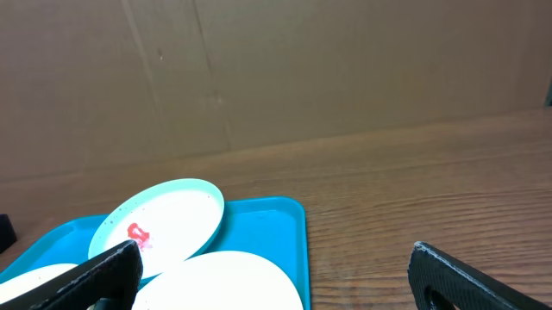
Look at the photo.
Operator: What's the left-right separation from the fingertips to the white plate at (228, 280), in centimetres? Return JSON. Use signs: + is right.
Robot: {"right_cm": -5}
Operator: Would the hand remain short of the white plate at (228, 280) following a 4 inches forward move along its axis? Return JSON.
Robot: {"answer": true}
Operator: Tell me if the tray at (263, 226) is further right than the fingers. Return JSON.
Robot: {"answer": false}
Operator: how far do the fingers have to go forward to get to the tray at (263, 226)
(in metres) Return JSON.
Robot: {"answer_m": 0.24}
